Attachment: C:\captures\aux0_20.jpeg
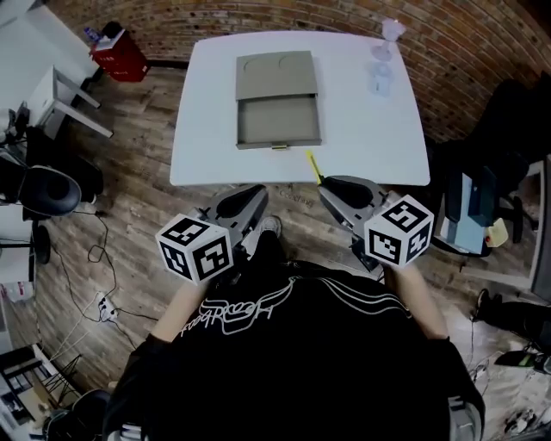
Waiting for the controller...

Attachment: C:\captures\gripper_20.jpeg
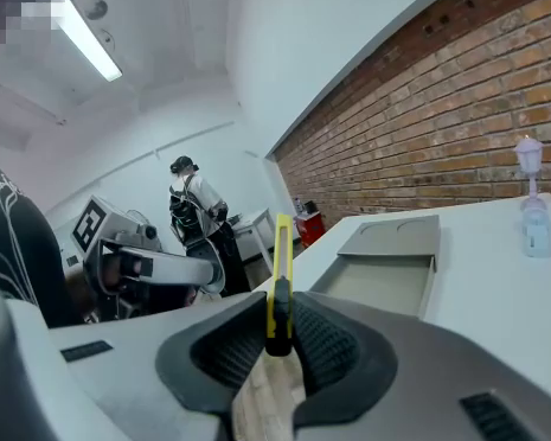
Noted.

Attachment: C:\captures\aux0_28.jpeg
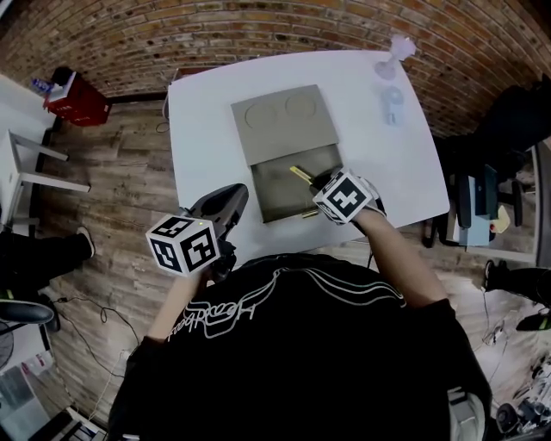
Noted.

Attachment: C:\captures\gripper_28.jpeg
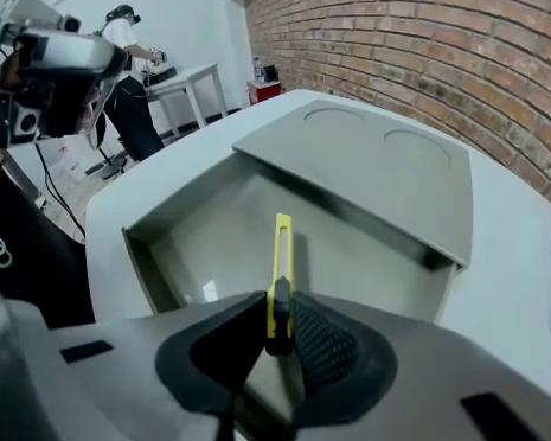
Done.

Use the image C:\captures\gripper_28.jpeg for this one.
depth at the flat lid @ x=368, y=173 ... 13.3 cm
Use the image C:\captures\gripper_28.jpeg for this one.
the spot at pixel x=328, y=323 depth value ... 7.3 cm
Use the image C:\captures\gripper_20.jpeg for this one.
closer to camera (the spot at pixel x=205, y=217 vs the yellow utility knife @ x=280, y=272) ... The yellow utility knife @ x=280, y=272
